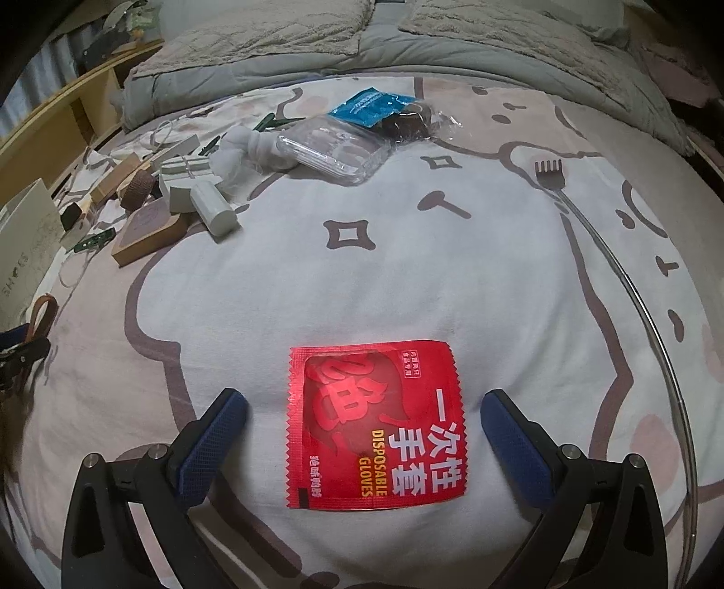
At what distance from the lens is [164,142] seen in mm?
293

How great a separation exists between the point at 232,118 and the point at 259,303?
329 millimetres

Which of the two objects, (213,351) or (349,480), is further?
(213,351)

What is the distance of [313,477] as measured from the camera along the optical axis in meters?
0.08

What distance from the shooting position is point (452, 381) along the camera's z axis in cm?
9.9

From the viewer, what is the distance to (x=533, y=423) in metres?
0.07

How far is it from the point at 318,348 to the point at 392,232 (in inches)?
2.96

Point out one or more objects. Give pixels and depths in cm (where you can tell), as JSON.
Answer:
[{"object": "grey quilt", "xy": [302, 66]}, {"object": "white cylinder", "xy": [214, 209], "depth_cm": 14.4}, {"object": "metal back scratcher", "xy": [619, 272]}, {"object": "clear plastic box", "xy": [335, 150]}, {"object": "sheet", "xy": [362, 272], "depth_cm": 13.2}]

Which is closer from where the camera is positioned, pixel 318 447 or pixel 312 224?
pixel 318 447

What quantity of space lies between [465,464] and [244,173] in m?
0.23

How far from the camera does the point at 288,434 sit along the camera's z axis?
9.1 centimetres

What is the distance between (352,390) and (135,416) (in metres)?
0.11

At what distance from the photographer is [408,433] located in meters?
0.09

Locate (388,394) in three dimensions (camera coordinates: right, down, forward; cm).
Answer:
(0.8, 3.0, 9.6)

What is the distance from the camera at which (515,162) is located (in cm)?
18.8

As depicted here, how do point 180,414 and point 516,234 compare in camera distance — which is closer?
point 180,414

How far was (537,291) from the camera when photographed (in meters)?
0.12

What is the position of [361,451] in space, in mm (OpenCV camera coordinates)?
(-1, 47, 85)
